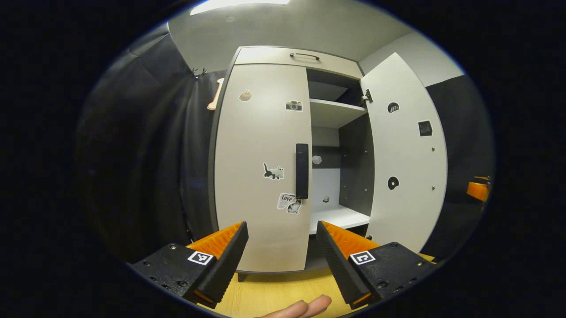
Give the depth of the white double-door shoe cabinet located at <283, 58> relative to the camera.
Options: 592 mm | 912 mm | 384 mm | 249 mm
384 mm
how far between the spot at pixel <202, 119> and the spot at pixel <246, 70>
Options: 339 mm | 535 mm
535 mm
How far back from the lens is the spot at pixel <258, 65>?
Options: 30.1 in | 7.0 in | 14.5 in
14.5 in
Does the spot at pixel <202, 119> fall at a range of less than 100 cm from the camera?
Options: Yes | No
Yes
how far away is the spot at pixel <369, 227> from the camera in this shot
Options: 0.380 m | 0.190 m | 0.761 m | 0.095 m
0.380 m
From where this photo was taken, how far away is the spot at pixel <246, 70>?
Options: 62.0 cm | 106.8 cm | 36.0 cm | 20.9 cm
36.0 cm
